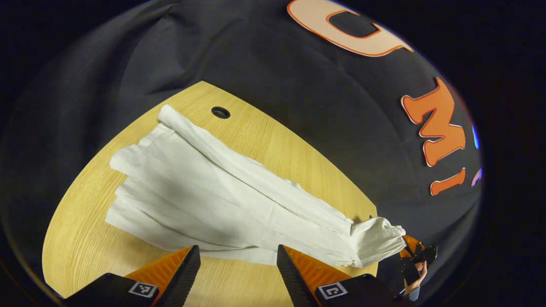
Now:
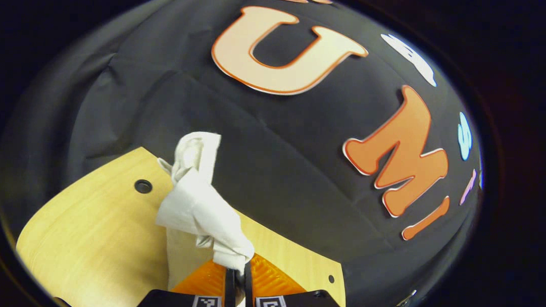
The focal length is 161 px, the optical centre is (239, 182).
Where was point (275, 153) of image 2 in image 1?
[351, 91]
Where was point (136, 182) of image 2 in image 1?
[212, 109]
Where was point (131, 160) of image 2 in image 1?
[197, 91]
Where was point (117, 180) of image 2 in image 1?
[192, 107]
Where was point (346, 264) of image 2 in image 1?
[381, 208]
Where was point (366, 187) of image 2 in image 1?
[413, 133]
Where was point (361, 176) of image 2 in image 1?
[411, 123]
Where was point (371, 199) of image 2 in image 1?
[415, 144]
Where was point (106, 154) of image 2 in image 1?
[165, 88]
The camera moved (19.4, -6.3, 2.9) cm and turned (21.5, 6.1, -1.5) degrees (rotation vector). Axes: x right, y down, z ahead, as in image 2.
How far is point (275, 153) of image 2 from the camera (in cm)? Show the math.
In image 1: (351, 91)
Lens distortion: too large to triangulate
Depth by eye ≈ 39.2 cm
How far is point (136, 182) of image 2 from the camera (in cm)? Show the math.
In image 1: (212, 109)
Lens distortion: too large to triangulate
Depth by eye ≈ 41.9 cm
